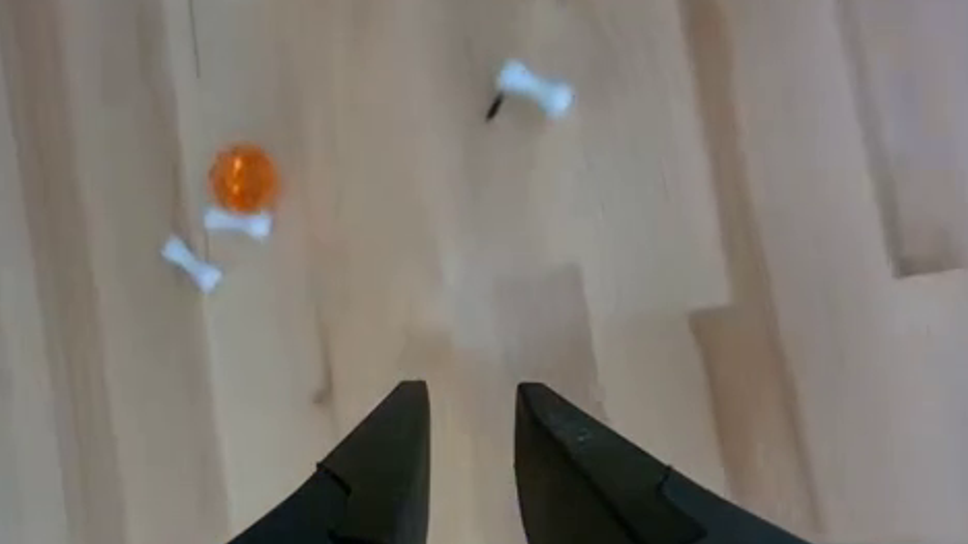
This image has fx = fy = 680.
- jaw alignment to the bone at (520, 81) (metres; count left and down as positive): [-0.021, -0.048]
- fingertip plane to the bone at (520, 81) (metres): 0.132
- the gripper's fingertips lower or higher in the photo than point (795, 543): higher
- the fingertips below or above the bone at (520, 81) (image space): below
